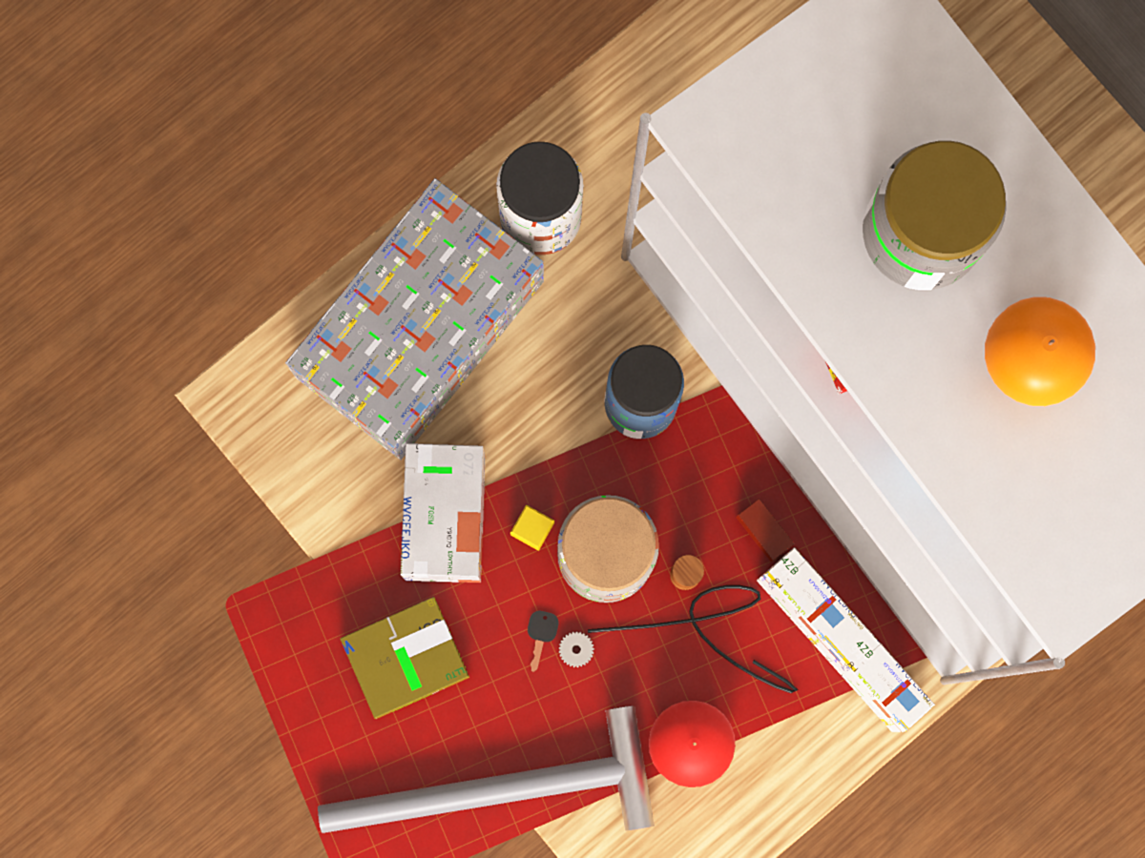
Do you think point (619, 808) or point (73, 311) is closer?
point (619, 808)

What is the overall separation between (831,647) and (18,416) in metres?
1.33

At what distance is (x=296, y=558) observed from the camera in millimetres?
3060

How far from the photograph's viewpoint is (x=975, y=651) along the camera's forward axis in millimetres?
2065

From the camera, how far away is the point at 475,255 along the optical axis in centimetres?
219.1

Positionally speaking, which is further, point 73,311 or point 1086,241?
point 73,311

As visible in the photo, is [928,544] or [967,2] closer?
[928,544]

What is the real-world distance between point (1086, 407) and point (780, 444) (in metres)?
0.53

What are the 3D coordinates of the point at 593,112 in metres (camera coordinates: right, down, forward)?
(0.020, -0.301, 2.308)

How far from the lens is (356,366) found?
7.142 feet

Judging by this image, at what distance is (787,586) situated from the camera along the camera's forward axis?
216.2 centimetres

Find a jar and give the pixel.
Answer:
[540, 196]

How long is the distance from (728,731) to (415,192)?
1.16 meters

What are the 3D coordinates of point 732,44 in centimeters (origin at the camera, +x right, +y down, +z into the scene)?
(15.2, -36.7, 231.7)

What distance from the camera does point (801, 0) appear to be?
2.32 m

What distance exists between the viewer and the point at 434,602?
2.22 metres

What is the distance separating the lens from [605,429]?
2269 mm

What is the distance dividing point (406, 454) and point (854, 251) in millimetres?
566
